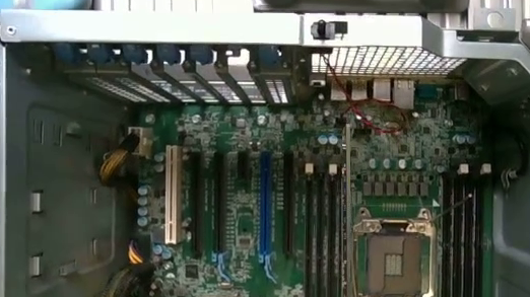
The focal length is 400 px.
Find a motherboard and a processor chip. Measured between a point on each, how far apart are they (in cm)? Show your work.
Motherboard: pixel (287, 218), depth ≈ 35.9 cm
Processor chip: pixel (393, 255), depth ≈ 36.3 cm
Gap in the image plane ≈ 10.2 cm
Depth gap = 36.3 − 35.9 = 0.4 cm
Distance = √(gap in the image plane² + depth gap²) = √(10.2² + 0.4²) = 10.2 cm
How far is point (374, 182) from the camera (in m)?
0.36
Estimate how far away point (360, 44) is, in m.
0.21
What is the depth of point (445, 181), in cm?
36.3
